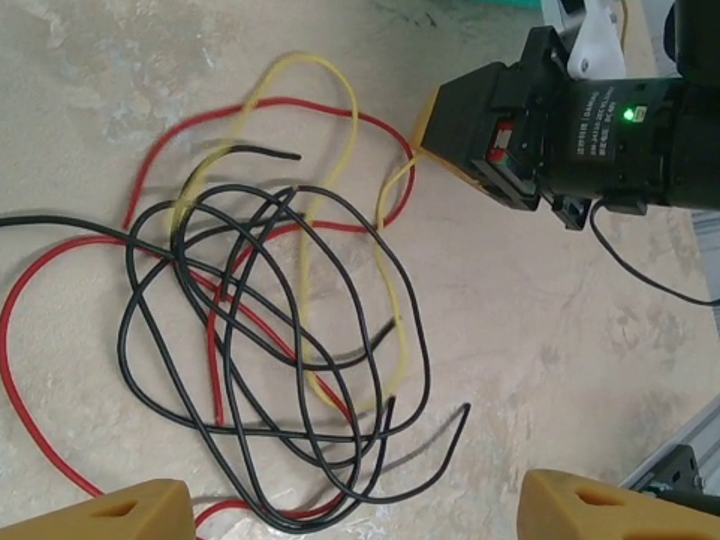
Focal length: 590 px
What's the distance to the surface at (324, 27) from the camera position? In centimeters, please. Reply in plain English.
In this image, the depth of the surface at (324, 27) is roughly 34 centimeters.
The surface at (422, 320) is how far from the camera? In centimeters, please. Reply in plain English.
In camera coordinates, the surface at (422, 320) has a depth of 36 centimeters.
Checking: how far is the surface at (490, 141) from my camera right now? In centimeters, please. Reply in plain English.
From the lens, the surface at (490, 141) is about 27 centimeters away.
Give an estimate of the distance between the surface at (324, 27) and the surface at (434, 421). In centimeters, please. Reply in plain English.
A straight line from the surface at (324, 27) to the surface at (434, 421) would be 24 centimeters long.
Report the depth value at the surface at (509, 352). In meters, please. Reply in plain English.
The estimated depth of the surface at (509, 352) from the camera is 0.41 meters.
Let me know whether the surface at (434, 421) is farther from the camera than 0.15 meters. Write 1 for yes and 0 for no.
1
